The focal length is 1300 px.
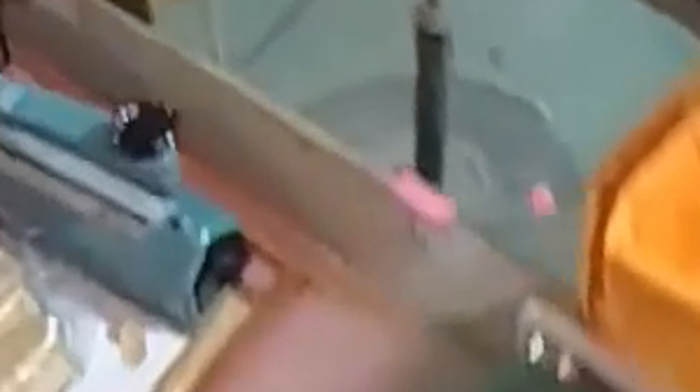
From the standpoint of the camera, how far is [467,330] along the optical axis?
0.907m

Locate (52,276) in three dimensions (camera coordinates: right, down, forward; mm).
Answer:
(-217, 59, 947)

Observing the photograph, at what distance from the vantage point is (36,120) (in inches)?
34.94

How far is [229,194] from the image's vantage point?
0.957 m

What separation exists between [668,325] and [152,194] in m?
0.382

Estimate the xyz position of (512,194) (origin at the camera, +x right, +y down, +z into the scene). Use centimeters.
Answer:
(18.0, -0.1, 144.8)

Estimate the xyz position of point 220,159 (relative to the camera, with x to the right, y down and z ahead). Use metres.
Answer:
(-0.095, -0.026, 0.945)

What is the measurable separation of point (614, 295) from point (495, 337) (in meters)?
0.214

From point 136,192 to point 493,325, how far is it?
263 millimetres

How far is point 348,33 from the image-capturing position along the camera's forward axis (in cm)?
186.0

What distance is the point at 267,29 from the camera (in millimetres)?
1851

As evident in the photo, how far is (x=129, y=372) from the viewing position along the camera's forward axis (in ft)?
3.092

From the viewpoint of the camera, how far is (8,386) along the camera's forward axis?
0.908 m

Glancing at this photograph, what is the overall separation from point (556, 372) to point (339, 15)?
45.26 inches

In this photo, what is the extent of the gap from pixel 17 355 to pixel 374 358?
0.824 feet

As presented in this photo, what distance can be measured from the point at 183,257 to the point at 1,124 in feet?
0.518

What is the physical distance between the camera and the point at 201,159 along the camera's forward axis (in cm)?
96.5

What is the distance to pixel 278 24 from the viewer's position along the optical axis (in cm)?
184.5
